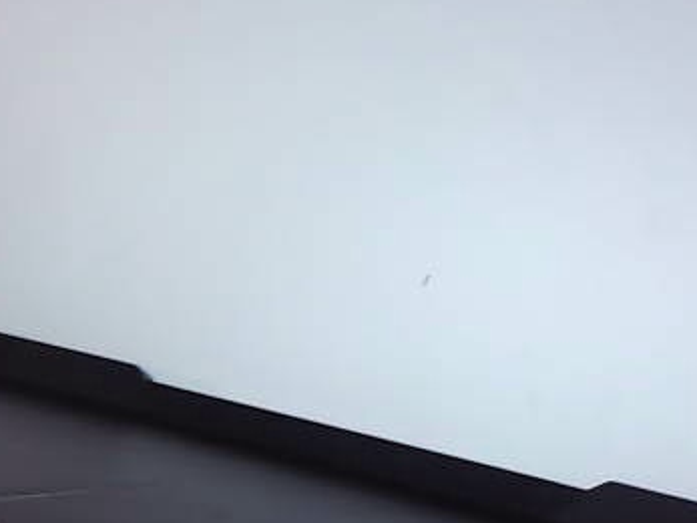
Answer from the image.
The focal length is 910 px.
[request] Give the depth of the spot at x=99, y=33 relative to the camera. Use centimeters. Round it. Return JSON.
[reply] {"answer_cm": 43}
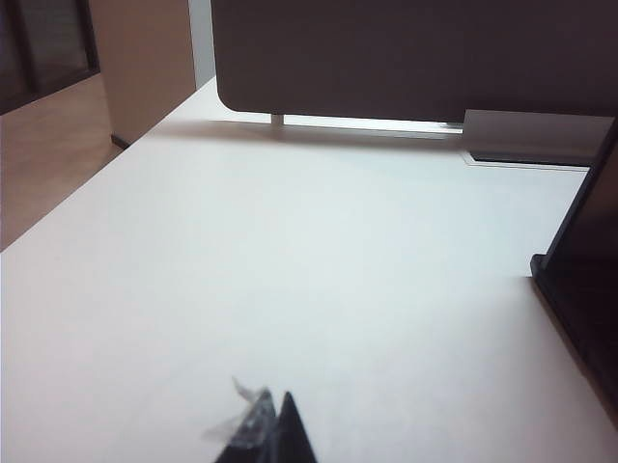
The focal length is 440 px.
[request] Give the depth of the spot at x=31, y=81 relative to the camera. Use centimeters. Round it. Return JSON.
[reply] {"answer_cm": 307}
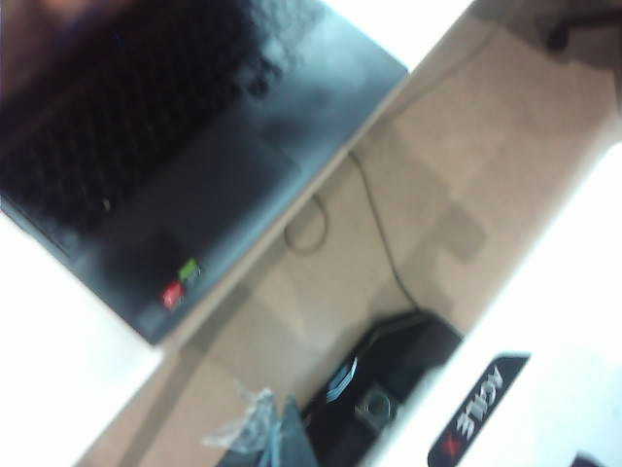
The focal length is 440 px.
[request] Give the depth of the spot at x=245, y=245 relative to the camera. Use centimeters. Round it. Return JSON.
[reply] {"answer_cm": 39}
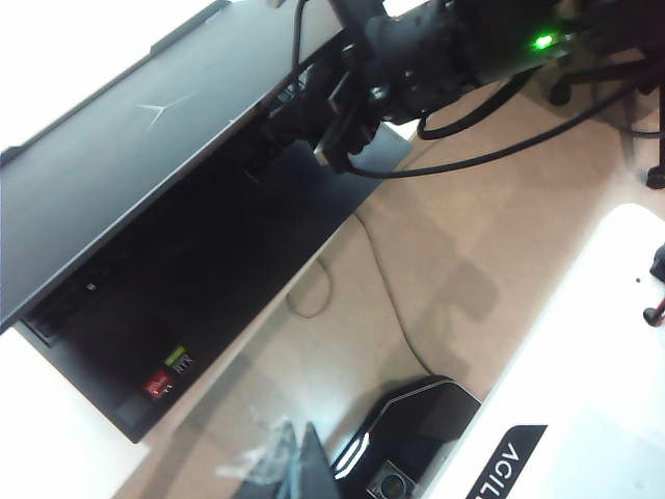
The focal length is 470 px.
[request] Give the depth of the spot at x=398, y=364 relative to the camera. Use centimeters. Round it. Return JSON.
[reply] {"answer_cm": 117}
